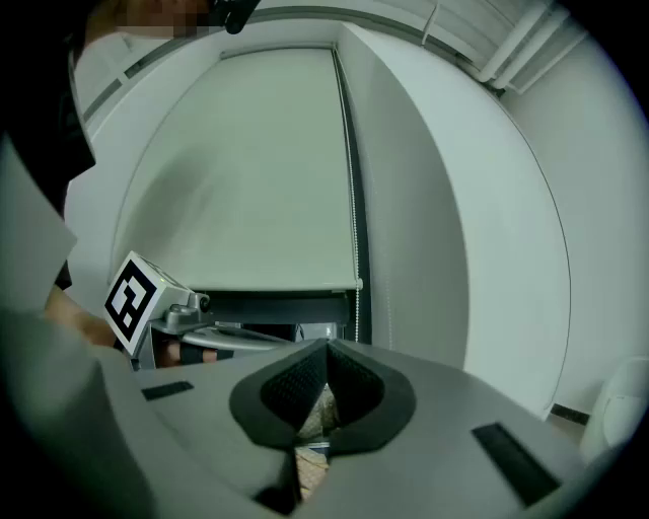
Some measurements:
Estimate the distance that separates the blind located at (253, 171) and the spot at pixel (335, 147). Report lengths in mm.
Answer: About 230mm.
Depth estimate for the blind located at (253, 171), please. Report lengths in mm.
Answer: Depth: 346mm.
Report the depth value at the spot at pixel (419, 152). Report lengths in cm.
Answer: Somewhere near 15.0cm.
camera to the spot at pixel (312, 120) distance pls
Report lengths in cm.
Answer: That's 38.6cm.
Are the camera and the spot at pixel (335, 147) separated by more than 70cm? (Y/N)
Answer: N
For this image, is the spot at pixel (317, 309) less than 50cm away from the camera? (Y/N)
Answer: Y
